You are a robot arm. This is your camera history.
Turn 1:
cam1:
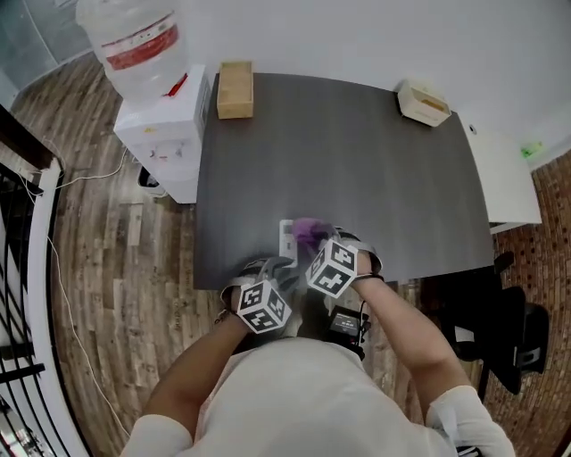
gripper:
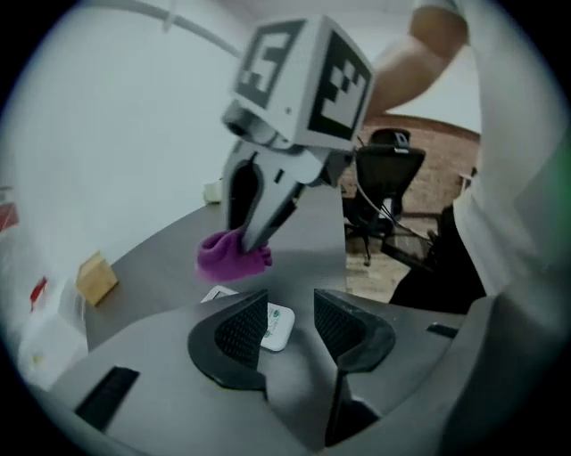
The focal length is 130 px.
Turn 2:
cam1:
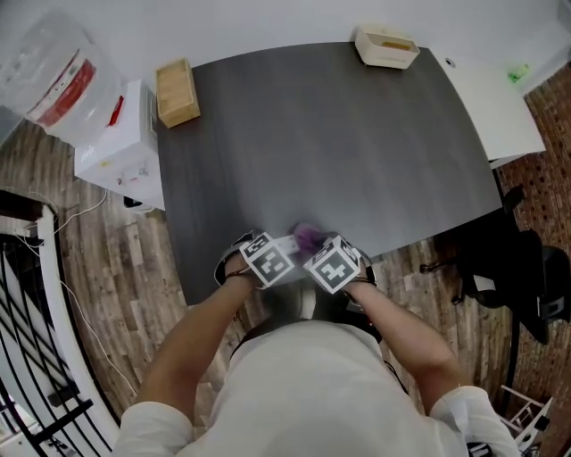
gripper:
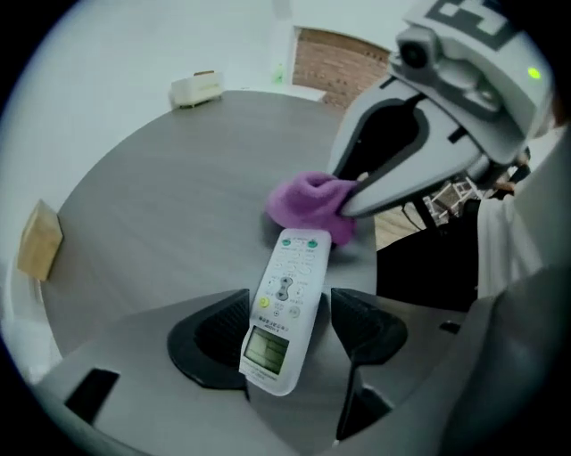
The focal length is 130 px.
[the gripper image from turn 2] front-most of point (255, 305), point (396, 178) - point (396, 178)
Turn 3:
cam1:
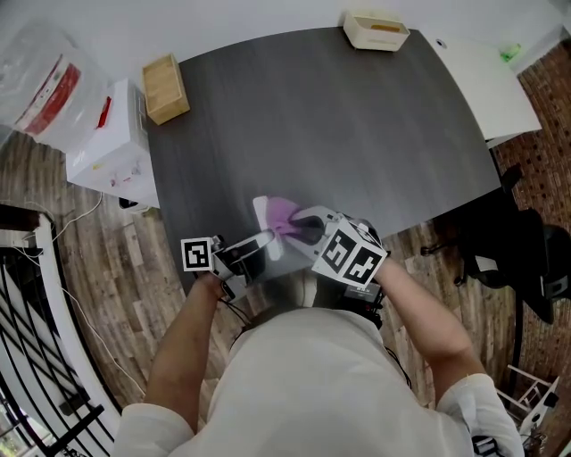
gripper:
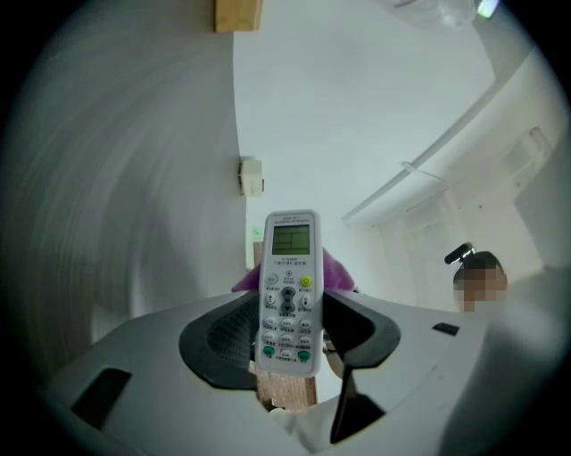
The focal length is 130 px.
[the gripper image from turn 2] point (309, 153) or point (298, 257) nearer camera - point (298, 257)
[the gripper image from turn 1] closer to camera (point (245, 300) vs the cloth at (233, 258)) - point (245, 300)
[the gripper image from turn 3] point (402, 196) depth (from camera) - 1306 millimeters
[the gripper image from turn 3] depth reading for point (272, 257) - 101 millimeters
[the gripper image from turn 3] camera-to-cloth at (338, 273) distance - 109 millimeters
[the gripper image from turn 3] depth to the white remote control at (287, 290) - 92 millimeters
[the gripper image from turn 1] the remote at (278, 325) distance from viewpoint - 128 millimeters
